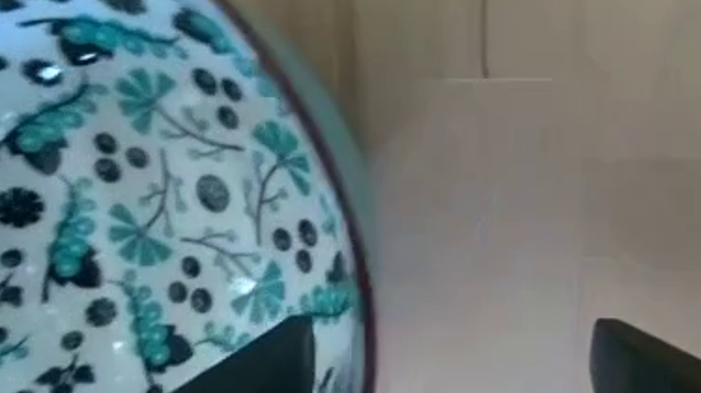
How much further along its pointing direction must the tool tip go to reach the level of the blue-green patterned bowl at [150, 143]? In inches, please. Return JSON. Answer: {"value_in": 1.5}
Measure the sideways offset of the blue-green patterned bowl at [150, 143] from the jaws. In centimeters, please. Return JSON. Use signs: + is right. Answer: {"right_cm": -6.5}
